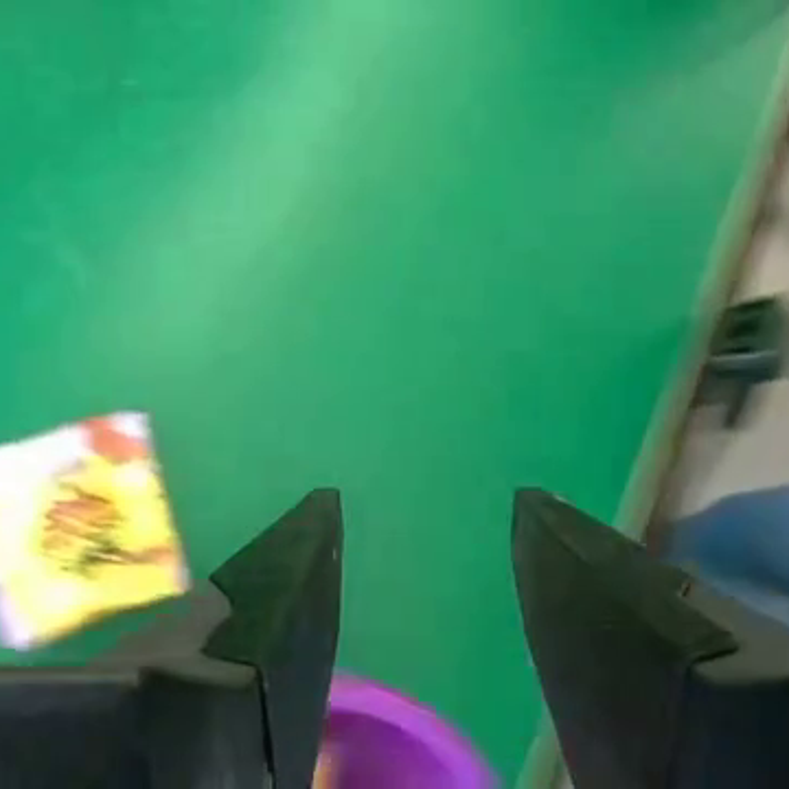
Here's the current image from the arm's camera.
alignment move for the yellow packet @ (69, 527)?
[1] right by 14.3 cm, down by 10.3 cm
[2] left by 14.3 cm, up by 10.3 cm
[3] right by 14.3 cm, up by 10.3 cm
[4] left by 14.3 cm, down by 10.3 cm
4
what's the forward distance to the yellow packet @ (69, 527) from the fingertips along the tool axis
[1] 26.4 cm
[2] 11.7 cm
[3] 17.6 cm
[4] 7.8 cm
3
